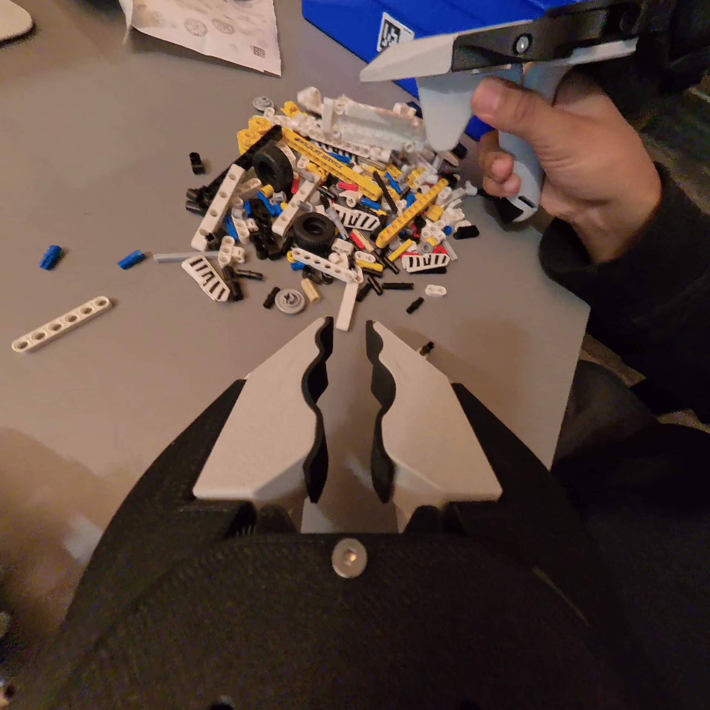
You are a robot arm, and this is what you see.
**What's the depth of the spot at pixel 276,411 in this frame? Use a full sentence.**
From the viewpoint of this photo, the spot at pixel 276,411 is 3.3 inches away.

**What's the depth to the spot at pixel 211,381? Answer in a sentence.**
The distance from the camera to the spot at pixel 211,381 comes out to 6.7 inches.

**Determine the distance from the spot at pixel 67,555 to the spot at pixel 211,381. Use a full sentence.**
Measured point to point, the spot at pixel 67,555 and the spot at pixel 211,381 are 3.7 inches apart.

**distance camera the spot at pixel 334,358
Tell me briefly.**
The spot at pixel 334,358 sits 7.5 inches from the camera.

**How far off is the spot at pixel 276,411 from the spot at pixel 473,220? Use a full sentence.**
The straight-line distance between the spot at pixel 473,220 and the spot at pixel 276,411 is 10.5 inches.

